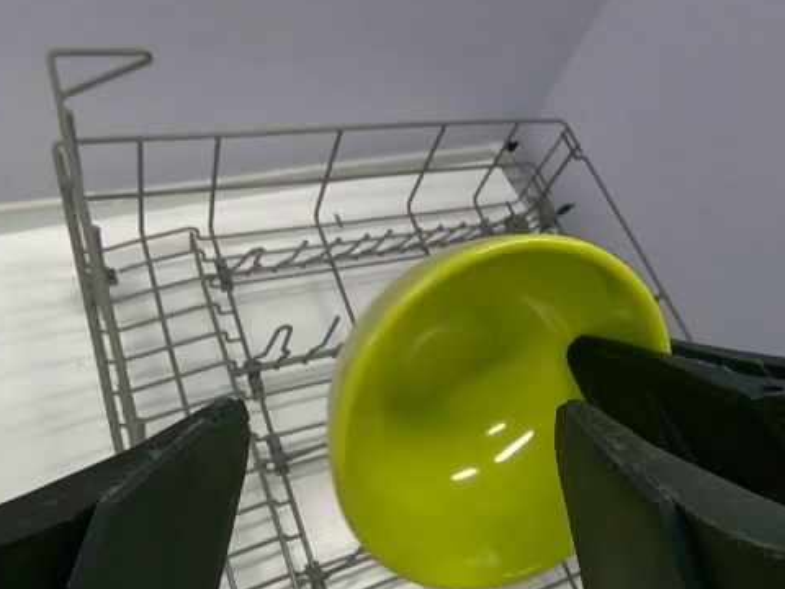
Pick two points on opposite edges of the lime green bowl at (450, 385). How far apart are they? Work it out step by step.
True size ≈ 10.9 cm
Opposite edges: (399, 574), (558, 236)
Size in pixels = √((558 − 399)² + (574 − 236)²) = 374 px
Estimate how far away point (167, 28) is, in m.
0.519
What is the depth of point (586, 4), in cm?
70.9
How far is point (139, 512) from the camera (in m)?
0.094
